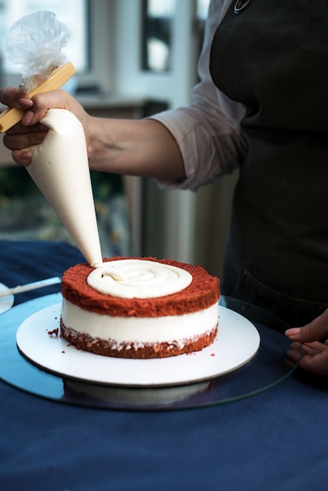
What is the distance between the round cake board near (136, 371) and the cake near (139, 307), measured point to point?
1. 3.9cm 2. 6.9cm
2
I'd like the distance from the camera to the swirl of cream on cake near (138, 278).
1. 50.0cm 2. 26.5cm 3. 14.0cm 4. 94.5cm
4
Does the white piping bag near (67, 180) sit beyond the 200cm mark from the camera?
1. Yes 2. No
2
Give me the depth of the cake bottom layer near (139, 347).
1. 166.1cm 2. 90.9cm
2
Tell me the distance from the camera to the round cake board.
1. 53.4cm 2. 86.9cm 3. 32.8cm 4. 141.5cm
2
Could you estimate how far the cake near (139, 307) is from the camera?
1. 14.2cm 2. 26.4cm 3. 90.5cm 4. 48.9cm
3
